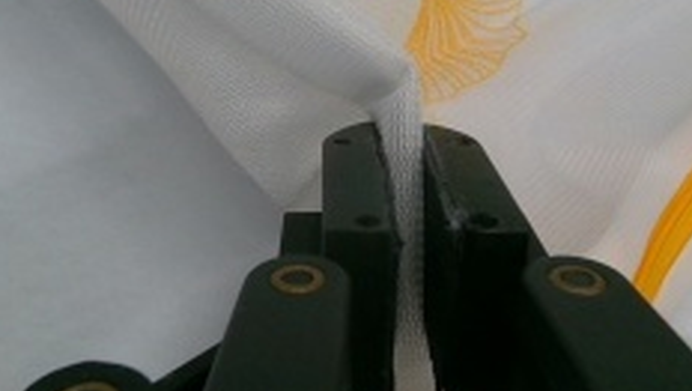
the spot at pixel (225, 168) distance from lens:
12.2 centimeters
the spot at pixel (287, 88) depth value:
11.5 centimeters
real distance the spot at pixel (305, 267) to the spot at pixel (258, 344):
1.4 centimeters
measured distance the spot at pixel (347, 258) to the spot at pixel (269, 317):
1.6 centimeters
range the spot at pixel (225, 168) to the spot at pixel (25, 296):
4.3 centimeters
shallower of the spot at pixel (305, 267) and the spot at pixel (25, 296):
the spot at pixel (305, 267)
